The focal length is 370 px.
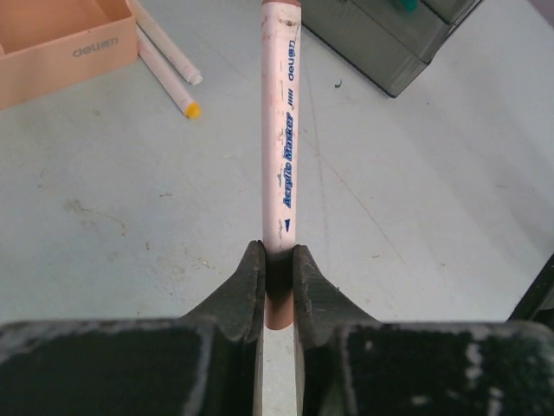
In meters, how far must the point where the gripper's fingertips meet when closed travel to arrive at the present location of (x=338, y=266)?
0.139

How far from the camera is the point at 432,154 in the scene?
34.6 centimetres

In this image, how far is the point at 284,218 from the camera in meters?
0.132

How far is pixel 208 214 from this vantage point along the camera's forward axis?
0.865 ft

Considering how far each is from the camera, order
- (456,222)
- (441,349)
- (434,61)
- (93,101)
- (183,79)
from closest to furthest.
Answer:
1. (441,349)
2. (93,101)
3. (183,79)
4. (456,222)
5. (434,61)

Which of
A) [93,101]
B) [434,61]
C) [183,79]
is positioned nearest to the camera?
[93,101]

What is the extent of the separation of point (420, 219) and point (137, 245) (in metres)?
0.226

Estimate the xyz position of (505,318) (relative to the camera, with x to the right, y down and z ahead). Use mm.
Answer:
(193, 93, 305)

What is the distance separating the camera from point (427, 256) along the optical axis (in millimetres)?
305

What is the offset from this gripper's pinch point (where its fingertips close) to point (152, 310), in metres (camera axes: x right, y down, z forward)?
(-0.080, 0.045, 0.083)

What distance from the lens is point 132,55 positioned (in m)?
0.280

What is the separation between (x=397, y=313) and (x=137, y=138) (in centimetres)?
23.2

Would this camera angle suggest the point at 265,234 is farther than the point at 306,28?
No

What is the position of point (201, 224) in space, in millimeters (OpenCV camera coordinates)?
(-52, 11, 260)

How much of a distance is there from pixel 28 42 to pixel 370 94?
0.277 metres

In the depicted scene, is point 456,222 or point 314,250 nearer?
point 314,250

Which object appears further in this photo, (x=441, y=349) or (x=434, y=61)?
(x=434, y=61)

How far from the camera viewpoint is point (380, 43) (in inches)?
12.35

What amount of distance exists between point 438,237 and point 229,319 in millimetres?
280

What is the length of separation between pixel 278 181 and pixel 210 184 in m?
0.152

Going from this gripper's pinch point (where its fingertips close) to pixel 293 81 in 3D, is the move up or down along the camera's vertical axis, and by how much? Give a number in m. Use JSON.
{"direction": "up", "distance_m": 0.060}

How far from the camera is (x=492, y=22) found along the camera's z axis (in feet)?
1.479

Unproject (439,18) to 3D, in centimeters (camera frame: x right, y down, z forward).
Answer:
(14.4, -16.7, 32.3)

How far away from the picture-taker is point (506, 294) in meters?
0.315

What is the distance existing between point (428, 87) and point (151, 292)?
0.324 m

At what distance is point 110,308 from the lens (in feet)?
0.742

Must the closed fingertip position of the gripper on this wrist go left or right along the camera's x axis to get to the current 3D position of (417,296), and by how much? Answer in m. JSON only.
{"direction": "right", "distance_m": 0.108}
